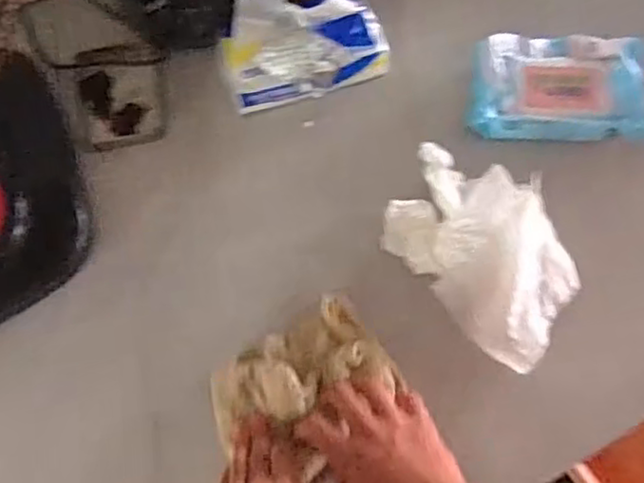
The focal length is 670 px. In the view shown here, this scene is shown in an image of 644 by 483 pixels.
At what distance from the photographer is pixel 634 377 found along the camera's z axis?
67.9 centimetres

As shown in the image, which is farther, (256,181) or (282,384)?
(256,181)

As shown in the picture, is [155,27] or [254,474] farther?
[155,27]

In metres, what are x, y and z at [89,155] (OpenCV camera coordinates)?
(-0.238, -0.089, 0.686)

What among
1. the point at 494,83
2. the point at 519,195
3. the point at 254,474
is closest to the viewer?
the point at 254,474

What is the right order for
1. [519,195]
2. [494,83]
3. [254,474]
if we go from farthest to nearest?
[494,83] > [519,195] > [254,474]

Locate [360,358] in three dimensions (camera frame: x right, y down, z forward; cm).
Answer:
(3.4, 10.0, 60.5)

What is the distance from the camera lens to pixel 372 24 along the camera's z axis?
67.9cm

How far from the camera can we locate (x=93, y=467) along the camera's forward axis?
62.6cm

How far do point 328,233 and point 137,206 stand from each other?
0.192 m

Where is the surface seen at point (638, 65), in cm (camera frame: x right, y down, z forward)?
(32.4, -18.0, 67.3)

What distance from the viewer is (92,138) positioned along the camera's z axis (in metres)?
0.694

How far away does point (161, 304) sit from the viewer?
65.0 centimetres

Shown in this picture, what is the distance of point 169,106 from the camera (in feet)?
2.306

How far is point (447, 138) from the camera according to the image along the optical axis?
731 mm

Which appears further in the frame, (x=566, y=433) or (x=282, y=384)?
(x=566, y=433)

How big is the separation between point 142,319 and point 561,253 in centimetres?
40.2

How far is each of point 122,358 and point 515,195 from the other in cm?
39.4

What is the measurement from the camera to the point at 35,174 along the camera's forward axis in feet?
2.165

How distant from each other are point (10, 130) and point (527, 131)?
520 millimetres

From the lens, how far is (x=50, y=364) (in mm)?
646

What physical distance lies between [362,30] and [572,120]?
231mm
